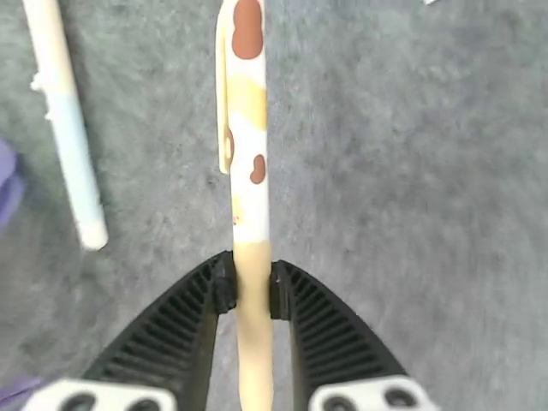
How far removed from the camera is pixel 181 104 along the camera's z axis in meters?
0.190

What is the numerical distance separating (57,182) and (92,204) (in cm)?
2.0

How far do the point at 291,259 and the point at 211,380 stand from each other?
82 mm

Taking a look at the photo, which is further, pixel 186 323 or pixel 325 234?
pixel 325 234

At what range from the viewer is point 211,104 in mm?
191

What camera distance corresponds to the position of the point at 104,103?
0.187m

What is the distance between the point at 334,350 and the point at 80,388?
5.4cm

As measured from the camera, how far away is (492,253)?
21.9cm

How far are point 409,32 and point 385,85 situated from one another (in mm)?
27

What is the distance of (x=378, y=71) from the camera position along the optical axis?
0.638 feet

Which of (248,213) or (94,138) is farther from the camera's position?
(94,138)

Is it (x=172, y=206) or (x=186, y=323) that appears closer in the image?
(x=186, y=323)

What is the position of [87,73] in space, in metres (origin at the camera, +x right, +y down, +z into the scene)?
(-0.086, -0.060, 0.184)

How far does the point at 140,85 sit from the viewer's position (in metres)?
0.187

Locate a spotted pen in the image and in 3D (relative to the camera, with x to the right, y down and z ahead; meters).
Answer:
[244,154], at (-0.008, -0.015, 0.122)

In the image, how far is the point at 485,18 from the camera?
0.193 meters

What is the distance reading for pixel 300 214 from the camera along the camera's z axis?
205 mm

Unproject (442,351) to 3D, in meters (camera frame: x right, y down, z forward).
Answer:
(0.101, 0.087, 0.228)
